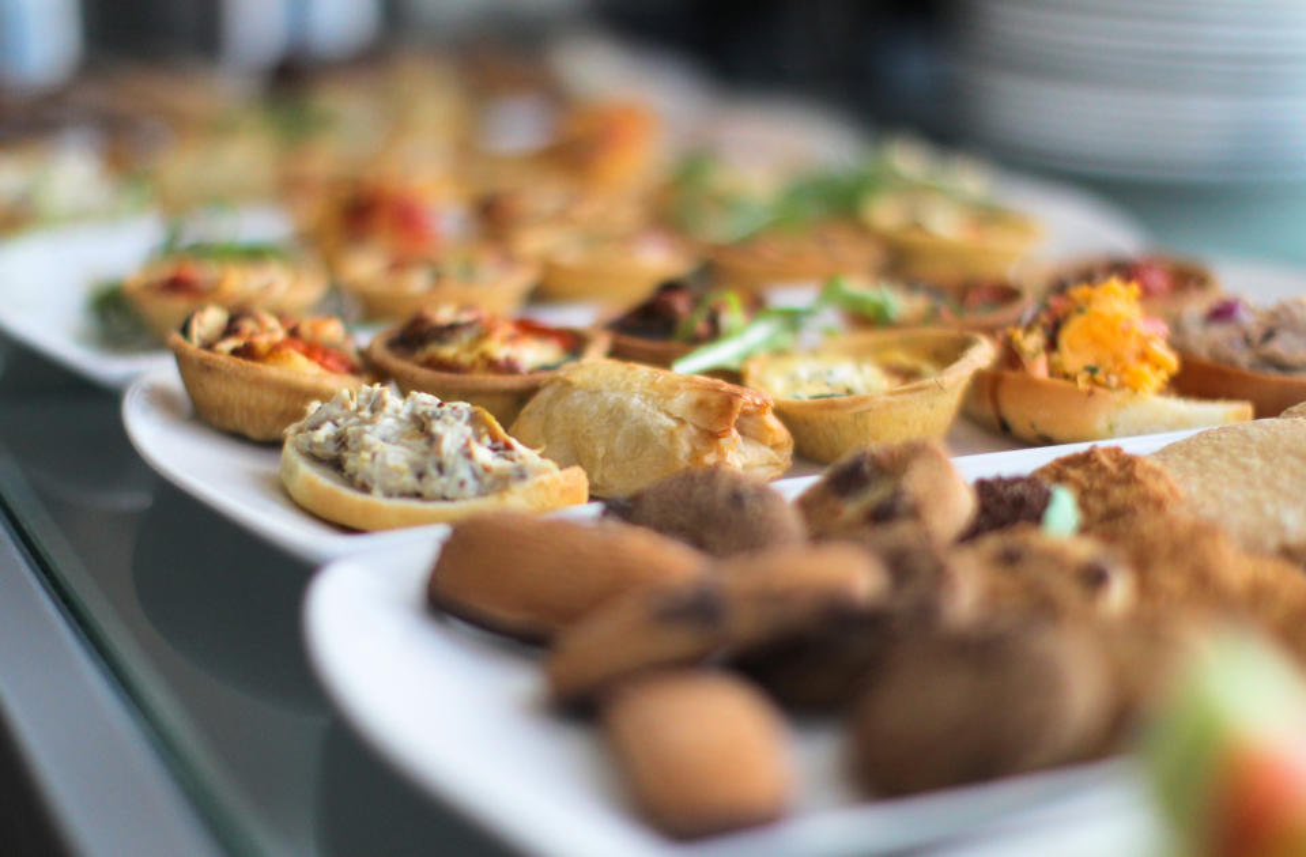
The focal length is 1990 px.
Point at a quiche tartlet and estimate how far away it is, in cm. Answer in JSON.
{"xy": [414, 464], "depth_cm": 41.3}
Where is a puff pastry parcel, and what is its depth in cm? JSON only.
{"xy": [649, 426], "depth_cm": 43.5}
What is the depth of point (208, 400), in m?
0.46
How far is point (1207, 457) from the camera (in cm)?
40.8
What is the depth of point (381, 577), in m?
0.37
